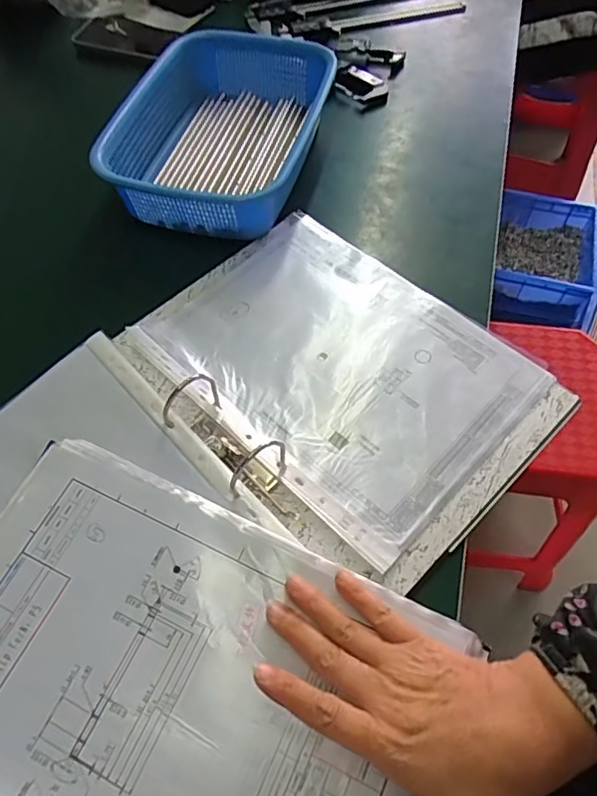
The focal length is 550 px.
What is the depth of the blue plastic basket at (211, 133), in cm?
60.8
